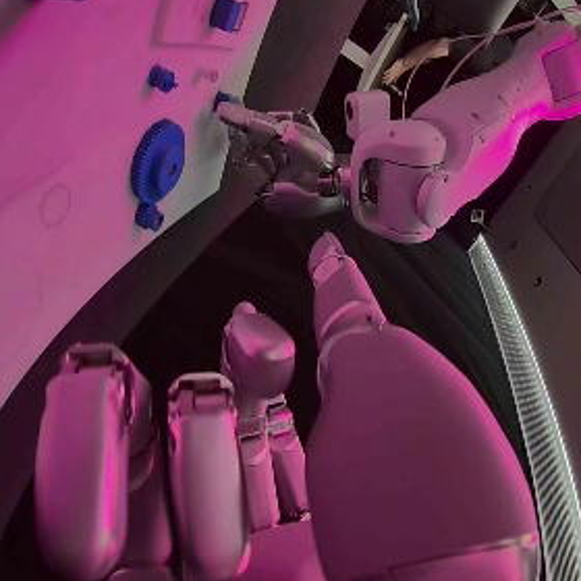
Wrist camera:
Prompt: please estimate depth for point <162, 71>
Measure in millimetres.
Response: approximately 175 mm

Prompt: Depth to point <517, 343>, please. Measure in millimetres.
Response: approximately 1472 mm

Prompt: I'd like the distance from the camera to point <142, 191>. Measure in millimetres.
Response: approximately 216 mm

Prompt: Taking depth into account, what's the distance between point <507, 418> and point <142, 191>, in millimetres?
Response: approximately 1720 mm

